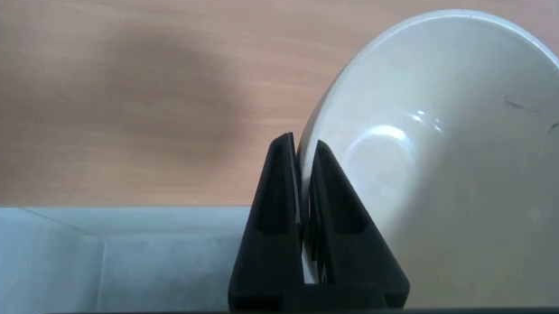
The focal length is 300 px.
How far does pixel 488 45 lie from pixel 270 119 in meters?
0.23

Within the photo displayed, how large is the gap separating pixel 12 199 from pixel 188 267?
821 millimetres

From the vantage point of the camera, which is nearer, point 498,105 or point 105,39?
point 498,105

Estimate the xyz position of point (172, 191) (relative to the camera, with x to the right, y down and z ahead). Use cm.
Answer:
(-10.1, 3.3, 27.4)

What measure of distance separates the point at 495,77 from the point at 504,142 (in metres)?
0.04

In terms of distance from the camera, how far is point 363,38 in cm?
45.6

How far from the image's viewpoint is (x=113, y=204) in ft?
0.83

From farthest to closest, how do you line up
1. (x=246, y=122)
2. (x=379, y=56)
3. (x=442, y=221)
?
(x=246, y=122) → (x=442, y=221) → (x=379, y=56)

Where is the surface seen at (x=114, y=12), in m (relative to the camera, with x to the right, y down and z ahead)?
(-0.186, -0.163, 0.325)

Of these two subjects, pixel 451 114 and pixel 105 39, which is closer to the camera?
pixel 451 114

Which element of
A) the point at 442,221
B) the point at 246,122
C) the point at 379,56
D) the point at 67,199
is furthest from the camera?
the point at 246,122

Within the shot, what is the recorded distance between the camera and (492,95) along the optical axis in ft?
0.50

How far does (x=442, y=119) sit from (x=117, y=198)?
0.852 feet

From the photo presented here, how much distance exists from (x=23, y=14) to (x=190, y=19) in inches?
6.46

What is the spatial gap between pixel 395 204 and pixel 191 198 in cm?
18.5

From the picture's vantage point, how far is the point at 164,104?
30.4 cm

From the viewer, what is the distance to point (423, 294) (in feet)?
0.50

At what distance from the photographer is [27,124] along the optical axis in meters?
0.25

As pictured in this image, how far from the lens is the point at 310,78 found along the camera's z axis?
386 millimetres

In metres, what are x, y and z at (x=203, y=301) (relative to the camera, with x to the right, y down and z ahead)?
(-0.253, 0.484, 0.963)

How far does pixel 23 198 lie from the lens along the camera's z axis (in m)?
0.23

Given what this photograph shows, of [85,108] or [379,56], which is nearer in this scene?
[379,56]

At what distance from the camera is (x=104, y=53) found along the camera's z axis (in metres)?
0.30
